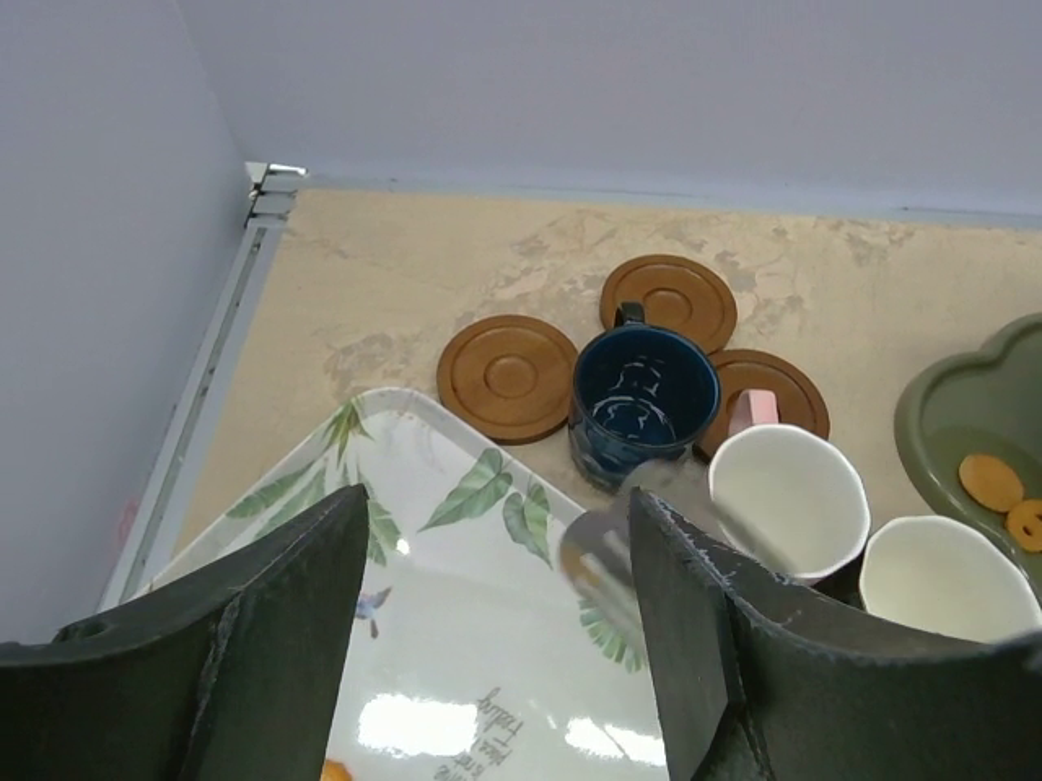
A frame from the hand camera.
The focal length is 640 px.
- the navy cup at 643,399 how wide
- 8.6 cm
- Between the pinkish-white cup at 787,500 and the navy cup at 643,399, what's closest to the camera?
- the pinkish-white cup
